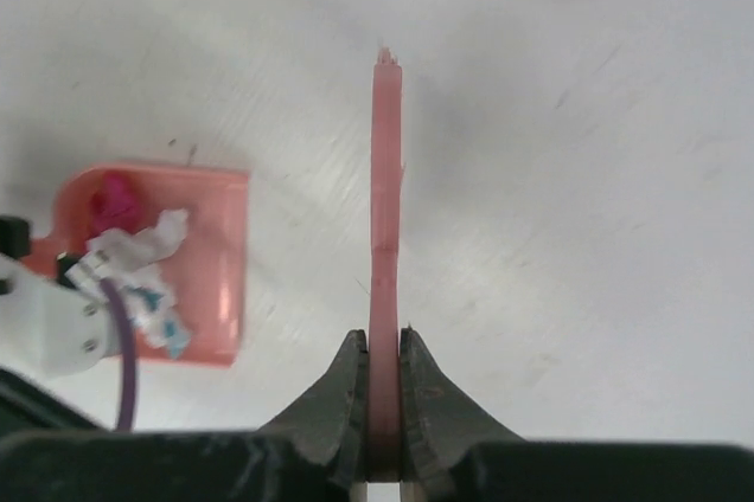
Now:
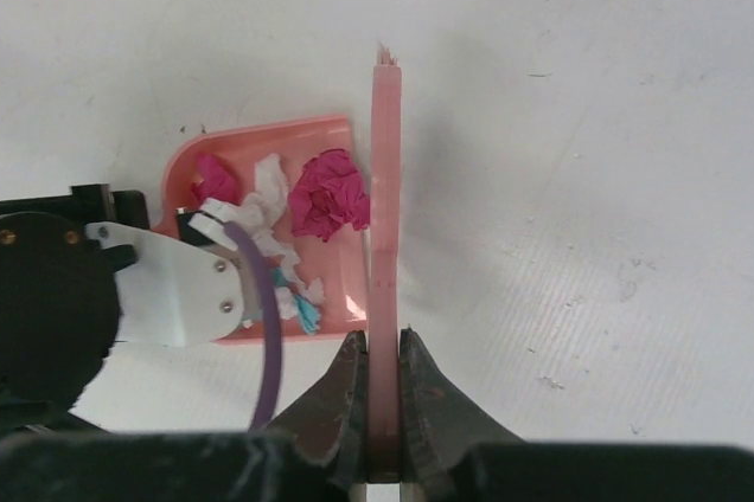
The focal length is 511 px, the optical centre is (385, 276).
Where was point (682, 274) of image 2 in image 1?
[571, 374]
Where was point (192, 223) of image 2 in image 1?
moved
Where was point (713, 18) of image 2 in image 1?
[656, 182]
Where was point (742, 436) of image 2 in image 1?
hidden
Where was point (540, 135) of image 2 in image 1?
[494, 239]
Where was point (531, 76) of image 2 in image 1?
[501, 187]
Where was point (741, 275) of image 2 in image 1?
[613, 384]
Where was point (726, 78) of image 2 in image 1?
[650, 233]
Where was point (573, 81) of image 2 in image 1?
[534, 201]
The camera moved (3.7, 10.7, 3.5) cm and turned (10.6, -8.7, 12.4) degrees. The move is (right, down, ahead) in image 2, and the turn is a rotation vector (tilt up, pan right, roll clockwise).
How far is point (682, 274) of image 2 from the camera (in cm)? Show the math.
In image 1: (571, 374)
Lens distortion: small
Without the rotation = (571, 374) rotated by (-10.6, 8.7, -12.4) degrees = (707, 430)
Shift in y = 430 − 274 = 156 px
Pixels from centre = 430 − 276 = 154 px
Depth = (focal length × move down − pixels from centre × move ahead) ÷ shift = (511 × 10.7 − 154 × 3.5) ÷ 156 = (5467.7 − 539) ÷ 156 = 4928.7 ÷ 156 = 31.6 cm
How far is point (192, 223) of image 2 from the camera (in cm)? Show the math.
In image 1: it moved, so can't triangulate
Depth by eye ≈ 23.4 cm
